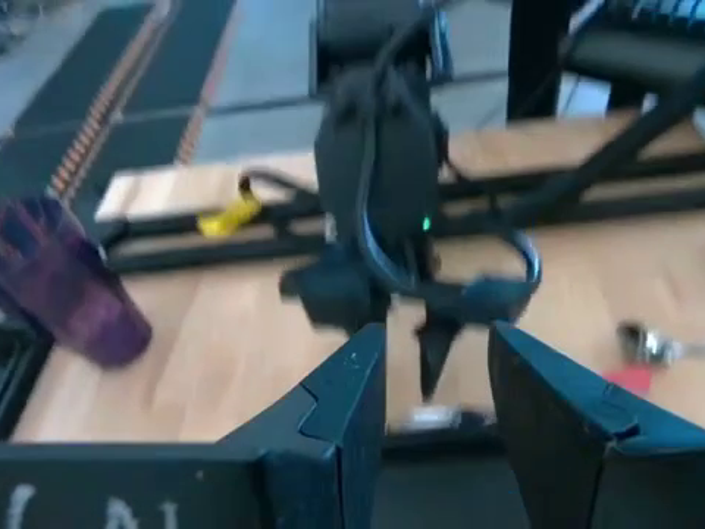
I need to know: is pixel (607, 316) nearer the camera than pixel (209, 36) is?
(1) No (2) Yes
2

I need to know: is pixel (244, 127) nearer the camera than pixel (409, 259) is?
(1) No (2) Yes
1

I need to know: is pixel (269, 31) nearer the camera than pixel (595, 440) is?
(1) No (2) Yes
1

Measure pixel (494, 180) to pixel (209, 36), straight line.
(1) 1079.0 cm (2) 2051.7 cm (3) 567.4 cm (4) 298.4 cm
4

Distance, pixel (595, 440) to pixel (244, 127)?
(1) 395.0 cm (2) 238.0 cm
2

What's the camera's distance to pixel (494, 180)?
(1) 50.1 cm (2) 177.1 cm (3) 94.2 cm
1

